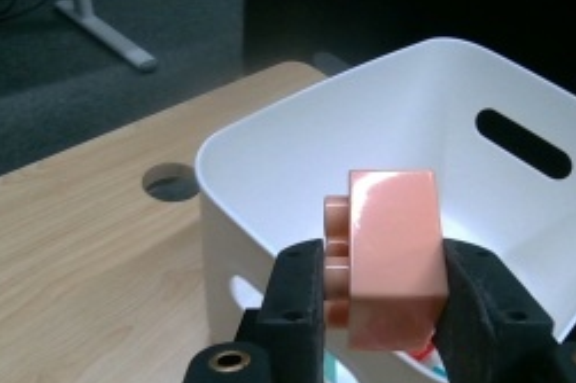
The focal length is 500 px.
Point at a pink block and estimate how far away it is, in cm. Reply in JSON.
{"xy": [384, 248], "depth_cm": 10.7}
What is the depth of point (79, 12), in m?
1.672
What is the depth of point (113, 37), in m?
1.641
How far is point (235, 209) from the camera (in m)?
0.285
